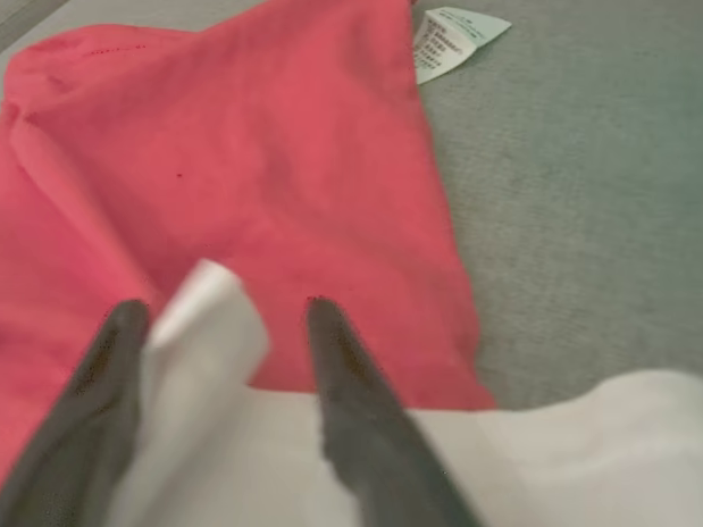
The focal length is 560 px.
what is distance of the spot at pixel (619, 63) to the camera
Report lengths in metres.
0.226 m.
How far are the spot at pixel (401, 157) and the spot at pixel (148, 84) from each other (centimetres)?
8.8 cm.
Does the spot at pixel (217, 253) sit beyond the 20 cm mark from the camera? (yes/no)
No.
